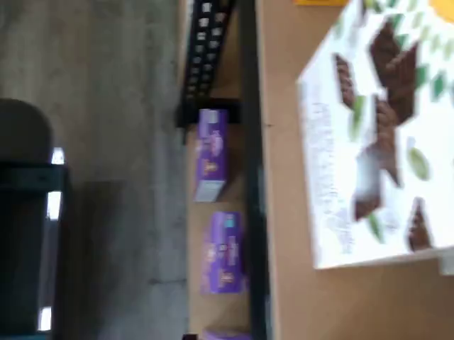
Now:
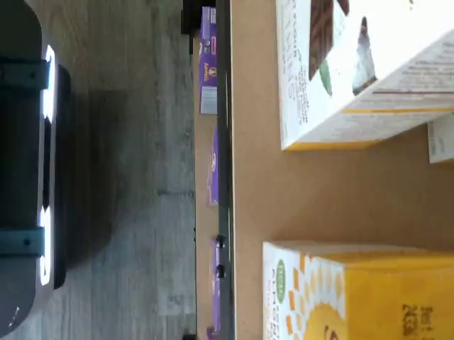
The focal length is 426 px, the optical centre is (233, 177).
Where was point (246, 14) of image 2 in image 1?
[279, 151]
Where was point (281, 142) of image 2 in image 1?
[315, 262]
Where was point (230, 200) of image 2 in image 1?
[271, 317]
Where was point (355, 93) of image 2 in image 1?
[412, 249]
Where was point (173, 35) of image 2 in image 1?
[168, 129]
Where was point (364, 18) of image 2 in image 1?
[418, 197]
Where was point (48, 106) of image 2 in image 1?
[53, 207]
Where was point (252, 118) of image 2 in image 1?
[289, 241]
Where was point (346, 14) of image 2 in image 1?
[400, 188]
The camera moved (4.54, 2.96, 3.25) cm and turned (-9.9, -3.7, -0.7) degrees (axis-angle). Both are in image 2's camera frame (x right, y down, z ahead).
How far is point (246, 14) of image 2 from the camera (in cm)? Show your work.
In image 1: (279, 151)
Lens distortion: small
With the camera's turn undone = (279, 151) rotated by (9.9, 3.7, 0.7) degrees = (309, 76)
Parallax in x = 309 - 246 = 63 px
Pixels from centre = 309 - 233 = 76 px
Depth = (focal length * move right - pixels from centre * move ahead) / parallax = (426 * 4.54 - 76 * 3.25) / 63 = (1934.04 - 247) / 63 = 1687.04 / 63 = 26.8 cm
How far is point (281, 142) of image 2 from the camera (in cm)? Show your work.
In image 1: (315, 262)
Lens distortion: small
With the camera's turn undone = (315, 262) rotated by (9.9, 3.7, 0.7) degrees = (341, 189)
Parallax in x = 341 - 281 = 60 px
Pixels from centre = 341 - 233 = 108 px
Depth = (focal length * move right - pixels from centre * move ahead) / parallax = (426 * 4.54 - 108 * 3.25) / 60 = (1934.04 - 351) / 60 = 1583.04 / 60 = 26.4 cm
